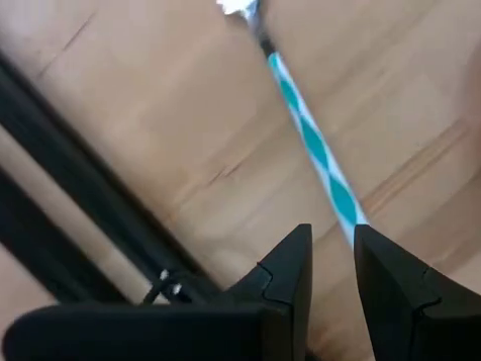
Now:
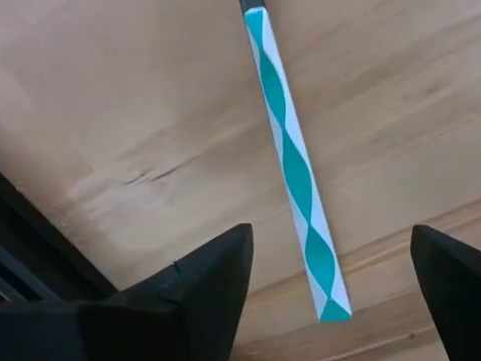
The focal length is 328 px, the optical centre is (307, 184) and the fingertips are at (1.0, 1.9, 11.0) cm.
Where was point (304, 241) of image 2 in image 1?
[330, 191]
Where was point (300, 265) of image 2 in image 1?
[333, 215]
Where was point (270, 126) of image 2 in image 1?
[292, 119]
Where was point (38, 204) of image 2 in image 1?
[156, 212]
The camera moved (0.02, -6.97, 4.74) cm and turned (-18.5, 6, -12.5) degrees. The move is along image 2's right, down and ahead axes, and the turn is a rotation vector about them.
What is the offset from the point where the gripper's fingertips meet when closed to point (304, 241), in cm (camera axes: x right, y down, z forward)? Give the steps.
Match in image 1: (330, 191)
Lens distortion: small
With the camera's turn undone = (330, 191) rotated by (18.5, -6, 12.5) degrees = (306, 84)
Disparity in y = 84 - 241 = -157 px
Pixels from centre = 84 - 184 = -100 px
Depth = (focal length · move down - pixels from centre · move ahead) / disparity = (328 · (-6.97) - (-100) · 4.74) / (-157) = (-2286.16 - (-474)) / (-157) = -1812.16 / (-157) = 11.5 cm
Right of the camera = (x - centre x) · depth / focal length = (304 - 307) · 11.5 / 328 = -0.1 cm
Down from the camera = (y - centre y) · depth / focal length = (241 - 184) · 11.5 / 328 = 2.0 cm
From the fingertips = (right, down, depth) - fingertips = (-0.1, 2.0, 11.5) - (1.0, 1.9, 11.0) = (-1.1, 0.1, 0.5) cm
Between the fingers? maybe
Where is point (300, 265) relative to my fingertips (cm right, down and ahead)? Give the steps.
Match in image 1: (333, 215)
Lens distortion: small
With the camera's turn undone = (333, 215) rotated by (18.5, -6, 12.5) degrees = (303, 110)
Disparity in y = 110 - 265 = -155 px
Pixels from centre = 110 - 184 = -74 px
Depth = (focal length · move down - pixels from centre · move ahead) / disparity = (328 · (-6.97) - (-74) · 4.74) / (-155) = (-2286.16 - (-350.76)) / (-155) = -1935.4 / (-155) = 12.5 cm
Right of the camera = (x - centre x) · depth / focal length = (300 - 307) · 12.5 / 328 = -0.3 cm
Down from the camera = (y - centre y) · depth / focal length = (265 - 184) · 12.5 / 328 = 3.1 cm
From the fingertips = (right, down, depth) - fingertips = (-0.3, 3.1, 12.5) - (1.0, 1.9, 11.0) = (-1.3, 1.2, 1.5) cm
Between the fingers? maybe
